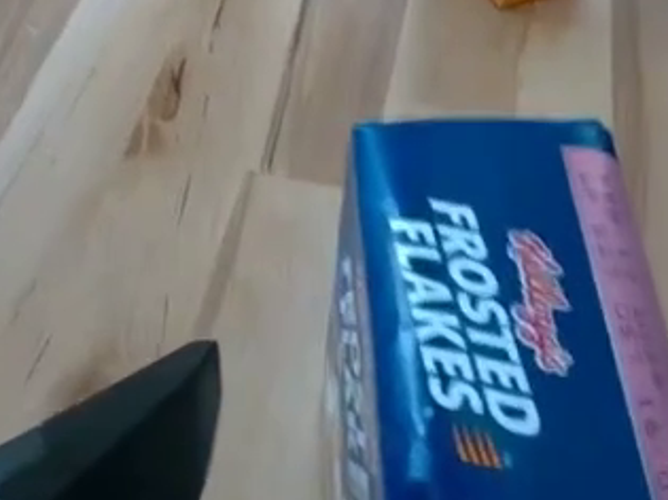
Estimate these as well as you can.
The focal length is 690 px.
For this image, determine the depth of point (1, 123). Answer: Depth: 257 mm.
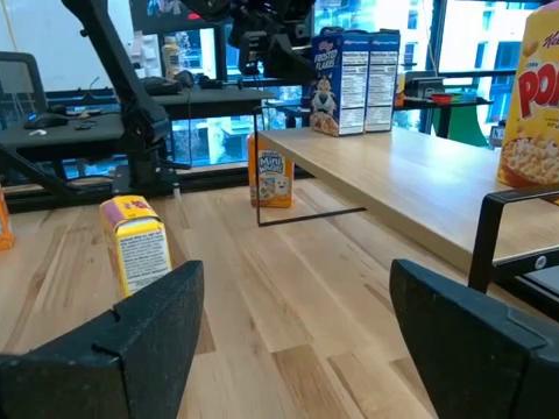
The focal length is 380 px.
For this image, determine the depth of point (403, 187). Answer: Depth: 295 mm.
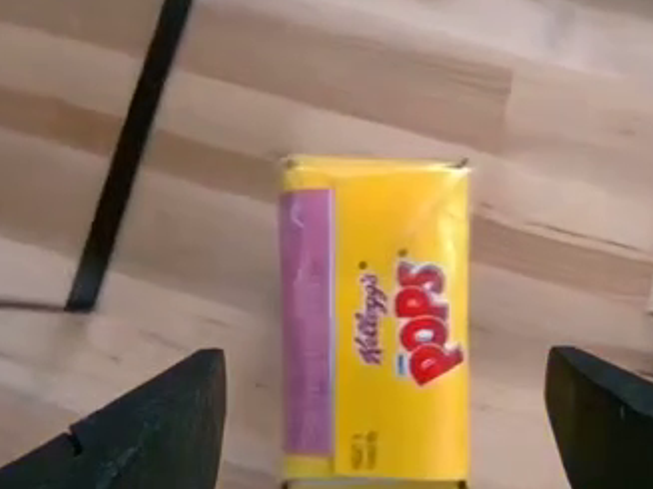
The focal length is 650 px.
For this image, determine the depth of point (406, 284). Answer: Depth: 127 mm.
